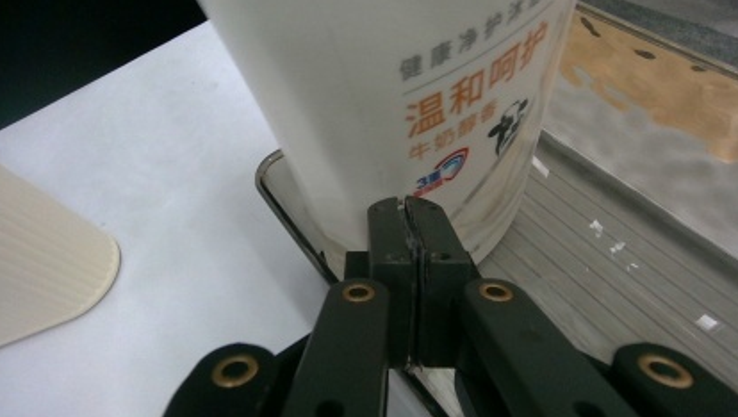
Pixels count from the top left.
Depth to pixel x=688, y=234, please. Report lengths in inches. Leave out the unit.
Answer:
7.1
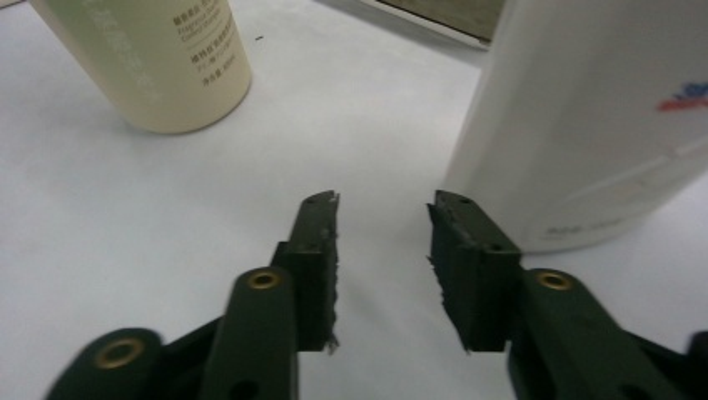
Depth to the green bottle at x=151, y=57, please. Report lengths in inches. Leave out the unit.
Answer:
6.2
